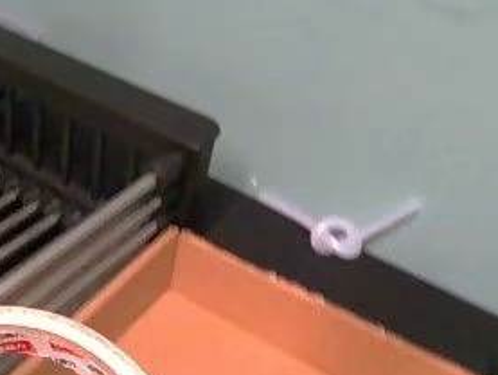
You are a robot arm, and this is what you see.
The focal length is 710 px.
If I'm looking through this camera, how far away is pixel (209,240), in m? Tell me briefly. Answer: Pixel (209,240) sits 0.427 metres from the camera.
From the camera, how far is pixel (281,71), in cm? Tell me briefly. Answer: The distance from the camera to pixel (281,71) is 42.7 centimetres.
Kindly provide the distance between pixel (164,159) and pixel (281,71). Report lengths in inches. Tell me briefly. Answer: Going straight from pixel (164,159) to pixel (281,71) covers 4.6 inches.
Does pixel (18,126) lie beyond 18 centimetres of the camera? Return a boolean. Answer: True
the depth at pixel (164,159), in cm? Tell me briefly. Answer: Looking through the camera, pixel (164,159) is about 34.3 centimetres away.
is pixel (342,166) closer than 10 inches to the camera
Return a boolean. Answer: False
